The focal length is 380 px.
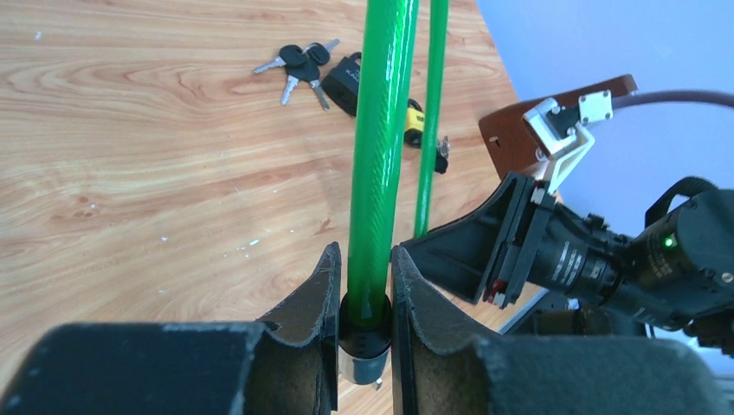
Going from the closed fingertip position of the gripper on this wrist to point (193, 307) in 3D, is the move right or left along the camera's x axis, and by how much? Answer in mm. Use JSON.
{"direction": "left", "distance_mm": 136}

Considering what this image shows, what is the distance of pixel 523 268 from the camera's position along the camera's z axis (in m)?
0.251

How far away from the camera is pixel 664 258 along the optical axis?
0.200m

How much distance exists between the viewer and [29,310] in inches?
9.05

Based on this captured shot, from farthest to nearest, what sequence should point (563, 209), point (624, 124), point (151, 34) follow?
point (624, 124) > point (151, 34) > point (563, 209)

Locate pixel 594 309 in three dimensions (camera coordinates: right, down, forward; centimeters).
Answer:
(26.1, 11.8, 44.0)

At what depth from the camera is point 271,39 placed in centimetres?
39.9

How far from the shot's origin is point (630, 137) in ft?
2.121

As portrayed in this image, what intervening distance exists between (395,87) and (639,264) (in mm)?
213

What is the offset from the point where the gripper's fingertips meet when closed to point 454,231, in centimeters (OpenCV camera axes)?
(6.0, -0.3, 12.0)

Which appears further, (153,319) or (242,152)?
(242,152)

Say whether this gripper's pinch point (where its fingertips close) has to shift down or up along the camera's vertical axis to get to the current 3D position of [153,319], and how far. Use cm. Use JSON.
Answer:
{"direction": "down", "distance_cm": 6.1}

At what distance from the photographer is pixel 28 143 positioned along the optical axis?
0.252 meters

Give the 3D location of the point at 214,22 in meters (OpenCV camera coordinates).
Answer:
(-0.157, -0.185, 0.364)

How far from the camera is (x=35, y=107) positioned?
10.23 inches

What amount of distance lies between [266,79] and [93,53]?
0.143 metres

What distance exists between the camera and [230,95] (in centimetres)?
35.2

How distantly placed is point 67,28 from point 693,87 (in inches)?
30.95

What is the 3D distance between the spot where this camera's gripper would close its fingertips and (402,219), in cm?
29.2

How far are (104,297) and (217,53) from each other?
0.238 metres

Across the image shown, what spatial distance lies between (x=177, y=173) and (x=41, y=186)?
85mm

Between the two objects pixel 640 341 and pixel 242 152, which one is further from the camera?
pixel 242 152

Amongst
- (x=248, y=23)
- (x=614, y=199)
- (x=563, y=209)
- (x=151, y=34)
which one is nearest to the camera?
(x=563, y=209)

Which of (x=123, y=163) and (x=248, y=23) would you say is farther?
(x=248, y=23)

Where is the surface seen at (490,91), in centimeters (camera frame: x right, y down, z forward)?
(20.3, -20.9, 65.0)

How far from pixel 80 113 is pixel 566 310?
1.845ft

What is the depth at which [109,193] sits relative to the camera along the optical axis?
27.2 centimetres
